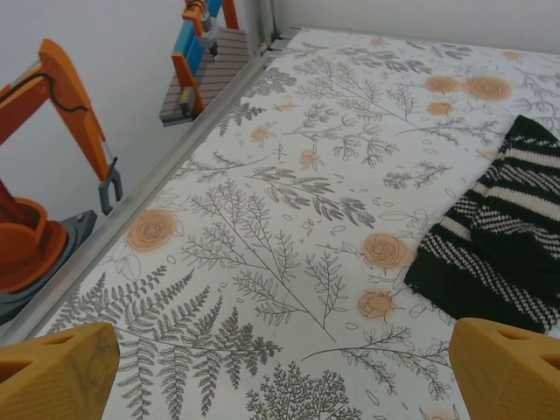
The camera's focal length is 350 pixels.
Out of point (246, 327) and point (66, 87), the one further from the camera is point (66, 87).
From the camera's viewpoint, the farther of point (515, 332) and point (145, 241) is point (145, 241).
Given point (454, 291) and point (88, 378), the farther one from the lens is point (454, 291).
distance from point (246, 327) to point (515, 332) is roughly 162 mm
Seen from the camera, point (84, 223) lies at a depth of 323 mm.
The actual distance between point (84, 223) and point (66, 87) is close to 123 mm.
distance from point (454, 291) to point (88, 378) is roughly 198 mm
